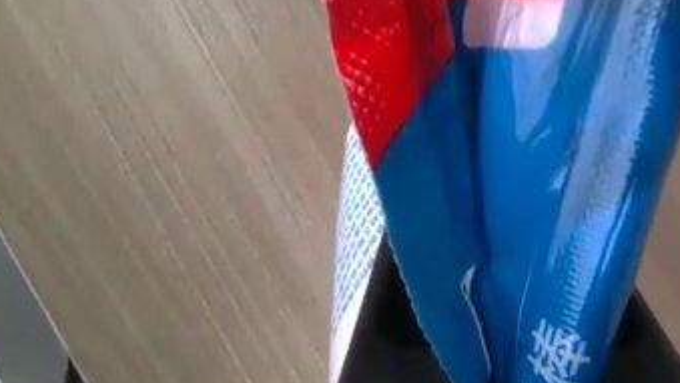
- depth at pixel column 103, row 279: 0.335 m
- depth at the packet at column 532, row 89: 0.063 m
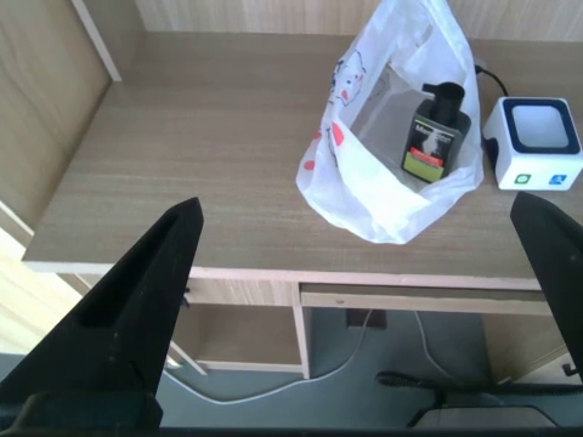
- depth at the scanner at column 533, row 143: 0.466 m
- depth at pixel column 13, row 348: 1.052 m
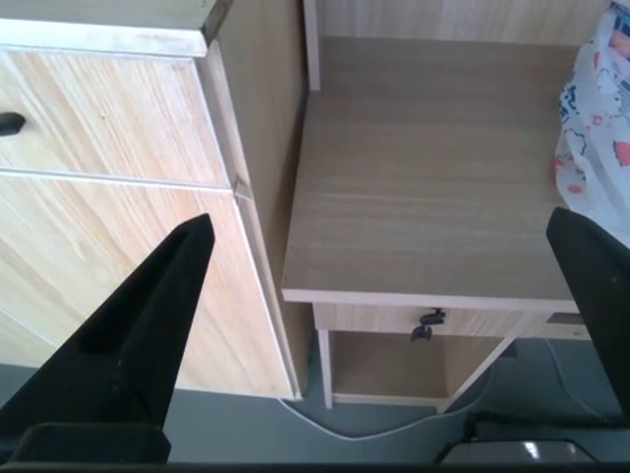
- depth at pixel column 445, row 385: 0.947 m
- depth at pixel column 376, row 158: 0.550 m
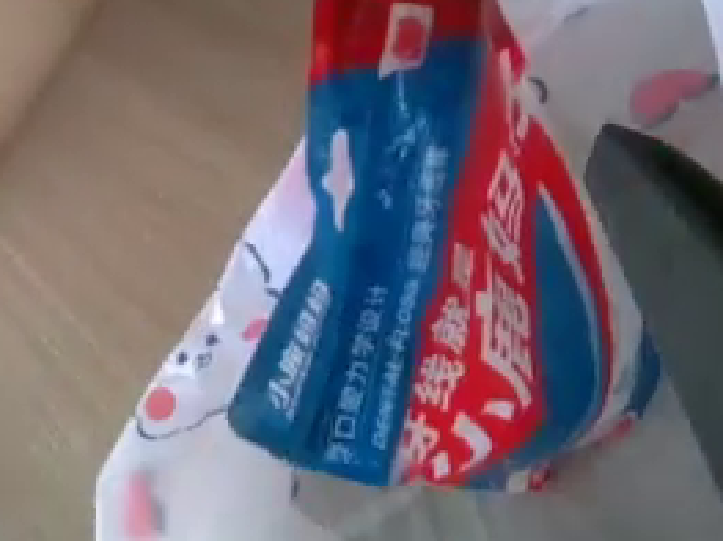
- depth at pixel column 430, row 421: 0.249 m
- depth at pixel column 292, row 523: 0.370 m
